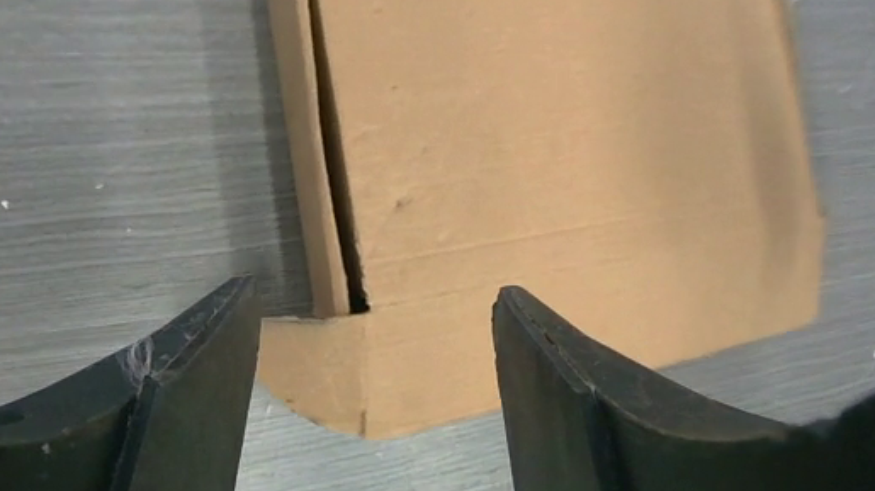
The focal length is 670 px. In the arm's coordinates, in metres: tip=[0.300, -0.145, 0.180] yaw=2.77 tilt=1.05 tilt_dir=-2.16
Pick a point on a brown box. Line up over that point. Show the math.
Brown box: pixel (539, 89)
Where the gripper would land: (242, 289)
Gap right in the image ~ 0.113 m
Gap up in the image ~ 0.087 m
Image right, in the arm's axes = (cos(yaw), sin(yaw)) = (cos(2.77), sin(2.77)) = (-0.932, 0.363)
Image up, in the arm's axes = (-sin(yaw), cos(yaw)) = (-0.363, -0.932)
Move = gap right * image right + gap up * image up = 0.113 * (-0.932, 0.363) + 0.087 * (-0.363, -0.932) = (-0.137, -0.040) m
Target = tip + move = (0.300, -0.145) + (-0.137, -0.040) = (0.163, -0.185) m
Length of the move = sqrt((-0.137)**2 + (-0.040)**2) = 0.143 m
Lined up to begin with (within 0.02 m)? 0.143 >= 0.02, so no
